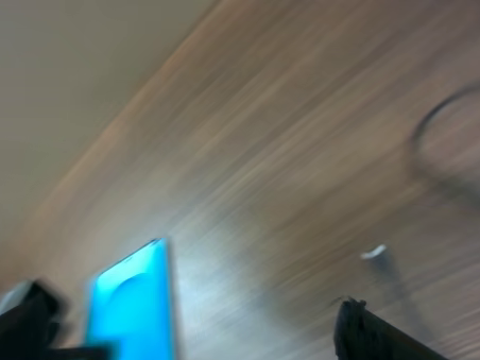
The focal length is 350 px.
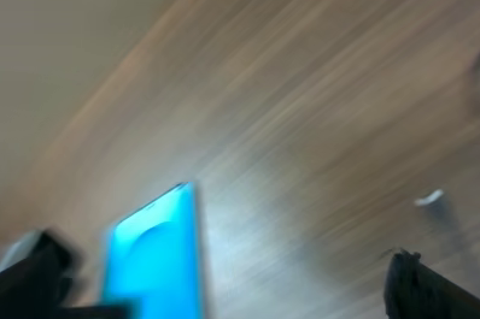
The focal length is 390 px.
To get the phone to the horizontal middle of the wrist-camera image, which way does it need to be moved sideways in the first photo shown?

Right

